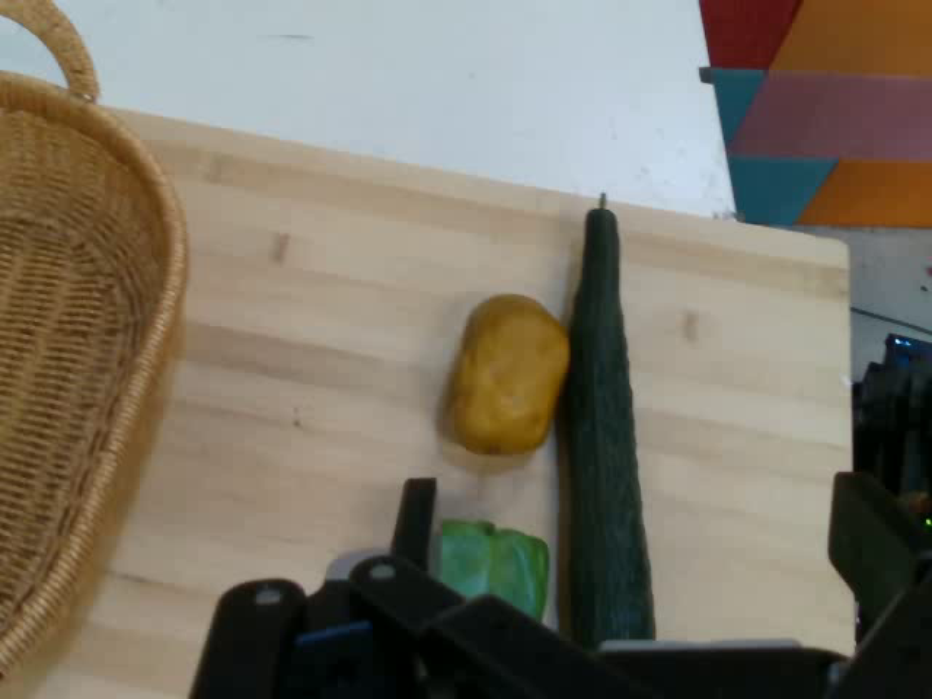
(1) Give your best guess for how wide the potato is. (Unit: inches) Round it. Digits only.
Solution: 2
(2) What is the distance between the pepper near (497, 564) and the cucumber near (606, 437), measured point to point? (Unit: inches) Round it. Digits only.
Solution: 4
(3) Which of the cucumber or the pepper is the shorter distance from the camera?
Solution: pepper
